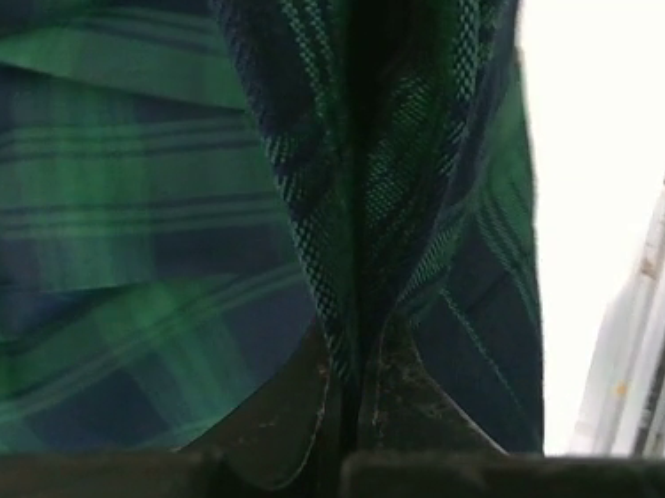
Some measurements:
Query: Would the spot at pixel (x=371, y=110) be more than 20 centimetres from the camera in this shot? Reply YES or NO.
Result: NO
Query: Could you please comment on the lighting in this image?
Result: The lighting is uneven, with a very bright, washed-out area on the right and dark shadows around the gripper.
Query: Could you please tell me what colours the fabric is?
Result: Green and dark navy blue
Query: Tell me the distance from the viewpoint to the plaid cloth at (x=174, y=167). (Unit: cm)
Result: 26.7 centimetres
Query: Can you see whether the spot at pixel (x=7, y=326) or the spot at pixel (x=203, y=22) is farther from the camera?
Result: the spot at pixel (x=7, y=326)
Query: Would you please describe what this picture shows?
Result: A close-up from a gripper camera shows dark gripper fingers at the bottom pinching a fold of green and navy plaid cloth, with a bright white area on the right.
